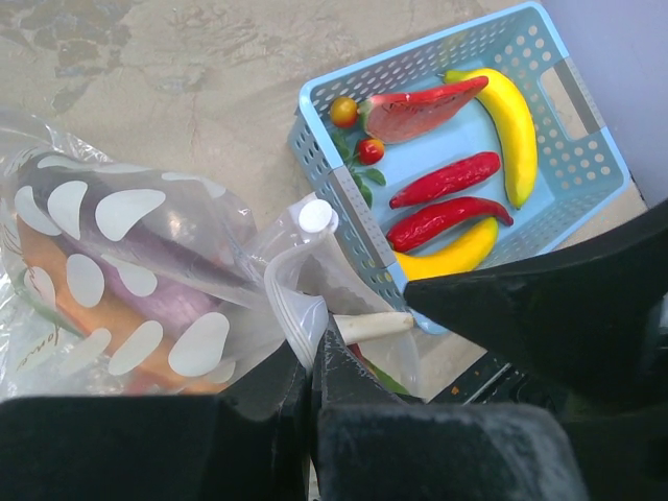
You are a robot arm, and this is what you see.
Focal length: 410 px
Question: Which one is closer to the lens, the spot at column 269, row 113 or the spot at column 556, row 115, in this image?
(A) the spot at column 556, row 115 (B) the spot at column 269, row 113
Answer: B

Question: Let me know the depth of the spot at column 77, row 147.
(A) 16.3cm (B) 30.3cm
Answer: B

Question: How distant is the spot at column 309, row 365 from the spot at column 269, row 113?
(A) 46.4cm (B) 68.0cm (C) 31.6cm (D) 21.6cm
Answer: C

